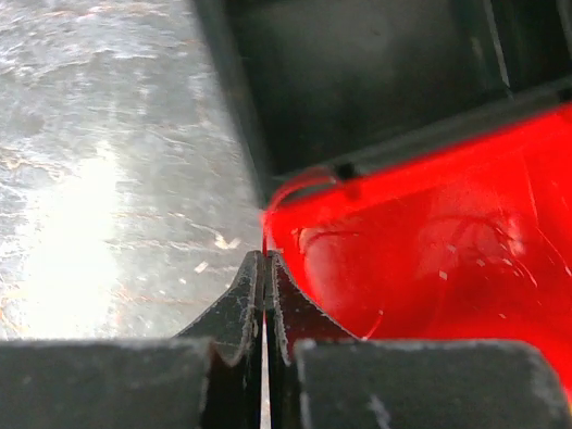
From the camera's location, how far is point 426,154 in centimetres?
15.8

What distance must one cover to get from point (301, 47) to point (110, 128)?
0.355ft

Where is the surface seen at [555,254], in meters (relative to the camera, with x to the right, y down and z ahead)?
(0.151, 0.023, 0.242)

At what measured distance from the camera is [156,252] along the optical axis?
0.751 feet

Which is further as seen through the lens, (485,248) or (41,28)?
(485,248)

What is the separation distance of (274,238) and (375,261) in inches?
4.03

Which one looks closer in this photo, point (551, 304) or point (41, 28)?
point (41, 28)

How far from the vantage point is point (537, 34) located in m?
0.207

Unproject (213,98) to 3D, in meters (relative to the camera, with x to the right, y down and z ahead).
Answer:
(-0.038, -0.061, 0.221)

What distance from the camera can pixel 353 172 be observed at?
0.507ft

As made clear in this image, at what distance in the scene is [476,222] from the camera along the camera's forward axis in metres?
0.244

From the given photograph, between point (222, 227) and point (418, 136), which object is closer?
point (418, 136)

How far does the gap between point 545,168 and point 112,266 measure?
0.240 m

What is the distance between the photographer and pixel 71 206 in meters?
0.220

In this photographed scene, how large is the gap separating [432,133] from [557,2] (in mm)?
100

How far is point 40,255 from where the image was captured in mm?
222

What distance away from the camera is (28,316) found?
226 millimetres
